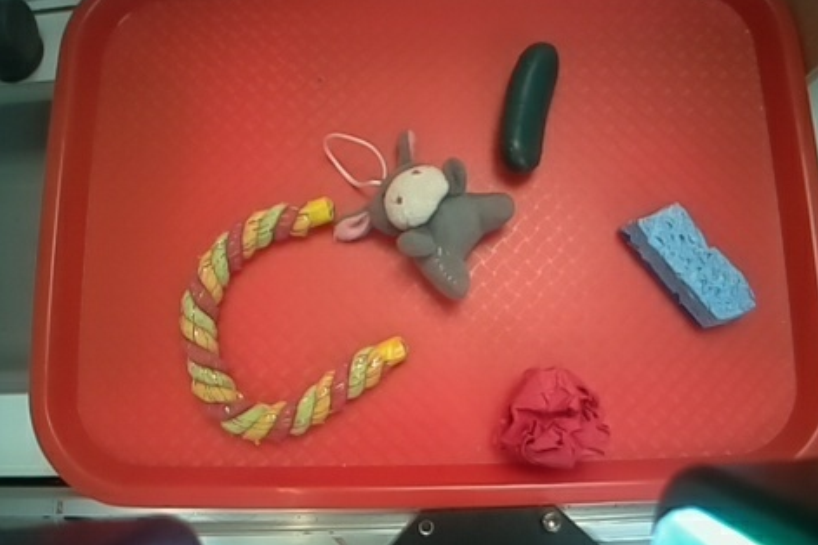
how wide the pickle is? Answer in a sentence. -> For the pickle, the width is 2.4cm.
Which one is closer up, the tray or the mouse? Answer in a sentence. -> Between the tray and the mouse, the one that comes first in depth is the mouse.
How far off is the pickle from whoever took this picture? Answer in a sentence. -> From where the picture was taken, the pickle is about 29.5cm away.
